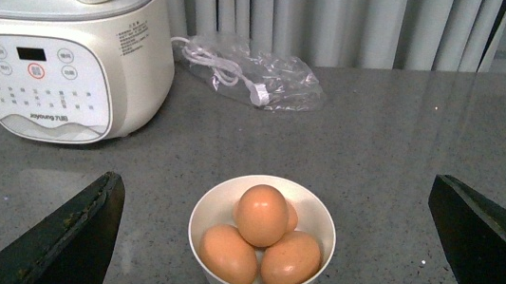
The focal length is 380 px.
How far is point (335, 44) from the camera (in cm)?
66.4
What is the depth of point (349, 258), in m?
0.336
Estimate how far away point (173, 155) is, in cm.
45.5
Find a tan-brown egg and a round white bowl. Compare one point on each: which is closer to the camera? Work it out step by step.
Tan-brown egg: pixel (261, 213), depth ~ 28.1 cm
Round white bowl: pixel (213, 209), depth ~ 33.9 cm
Depths: 28.1 < 33.9
Answer: tan-brown egg
